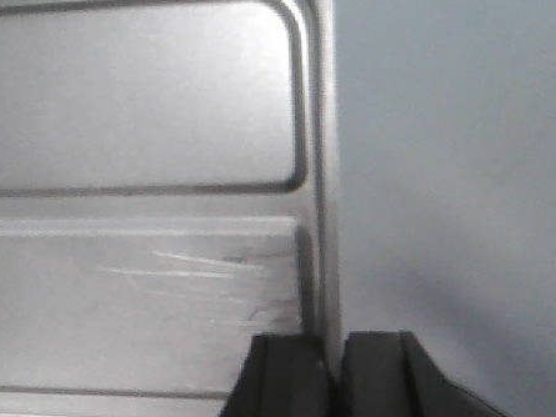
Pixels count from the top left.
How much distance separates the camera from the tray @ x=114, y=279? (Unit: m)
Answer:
~0.137 meters
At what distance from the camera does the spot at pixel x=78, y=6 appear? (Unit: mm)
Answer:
~118 millimeters
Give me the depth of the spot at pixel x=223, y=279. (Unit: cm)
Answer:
~13.0 centimeters
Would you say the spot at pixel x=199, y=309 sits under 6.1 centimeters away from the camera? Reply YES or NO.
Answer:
NO
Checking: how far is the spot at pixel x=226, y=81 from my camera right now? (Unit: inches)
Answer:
~4.6 inches
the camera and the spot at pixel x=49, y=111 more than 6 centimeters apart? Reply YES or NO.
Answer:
YES
